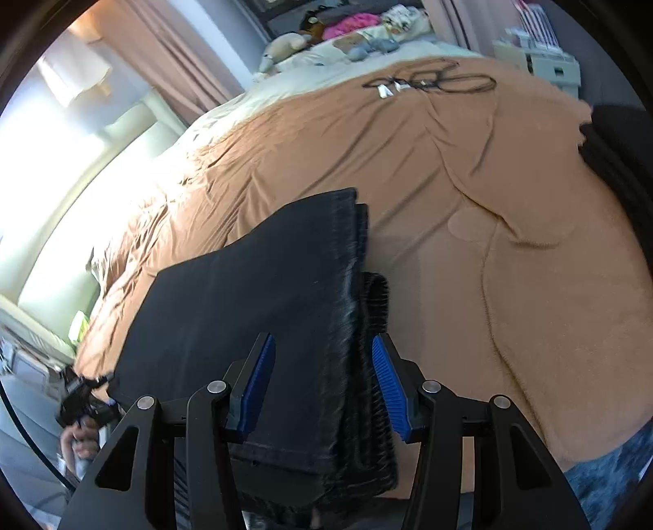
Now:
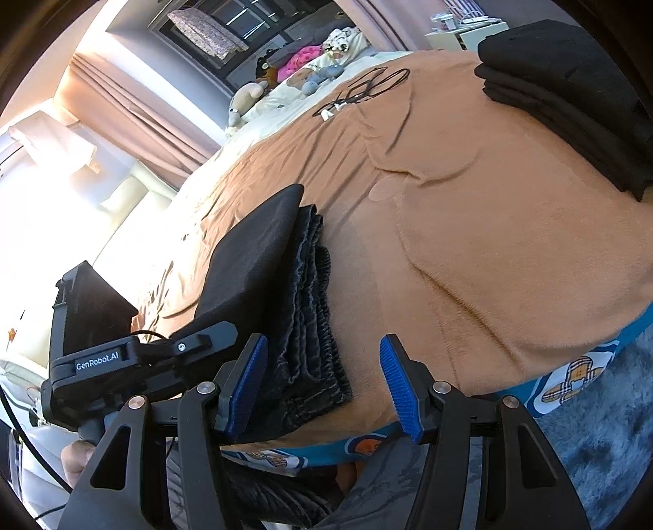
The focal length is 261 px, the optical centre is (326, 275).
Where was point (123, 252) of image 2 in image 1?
[118, 182]
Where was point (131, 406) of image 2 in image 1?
on the gripper
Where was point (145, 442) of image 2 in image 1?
on the gripper
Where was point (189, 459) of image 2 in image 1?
on the gripper
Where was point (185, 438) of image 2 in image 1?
on the gripper
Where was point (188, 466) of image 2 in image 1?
on the gripper
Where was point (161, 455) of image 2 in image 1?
on the gripper
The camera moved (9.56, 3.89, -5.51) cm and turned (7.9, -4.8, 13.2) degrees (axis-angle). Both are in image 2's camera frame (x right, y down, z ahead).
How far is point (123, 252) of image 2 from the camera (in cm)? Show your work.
Match in image 1: (118, 182)
Lens distortion: too large to triangulate
Depth by eye ~ 120.4 cm
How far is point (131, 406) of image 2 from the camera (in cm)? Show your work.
Match in image 1: it moves with the camera, so can't triangulate
Depth by eye ~ 5.7 cm
